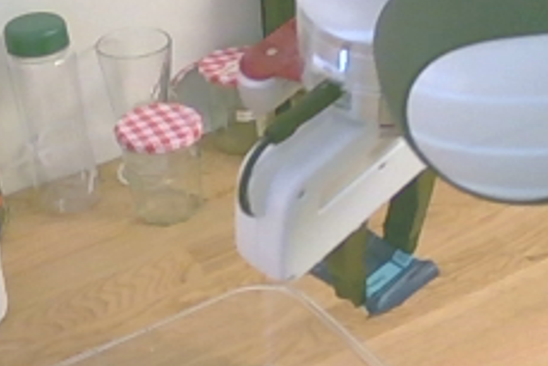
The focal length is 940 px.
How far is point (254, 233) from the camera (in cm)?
47.7
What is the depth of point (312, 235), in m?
0.48
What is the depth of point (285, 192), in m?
0.45
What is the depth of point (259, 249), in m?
0.48
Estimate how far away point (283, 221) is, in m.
0.46
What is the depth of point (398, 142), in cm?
49.5
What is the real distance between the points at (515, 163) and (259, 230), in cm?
18.3
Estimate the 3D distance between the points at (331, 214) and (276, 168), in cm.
5.1
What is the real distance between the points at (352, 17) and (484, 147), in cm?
13.0
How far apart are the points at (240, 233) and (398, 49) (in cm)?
18.8
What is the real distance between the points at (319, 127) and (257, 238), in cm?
6.5
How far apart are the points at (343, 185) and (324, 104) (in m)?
0.05
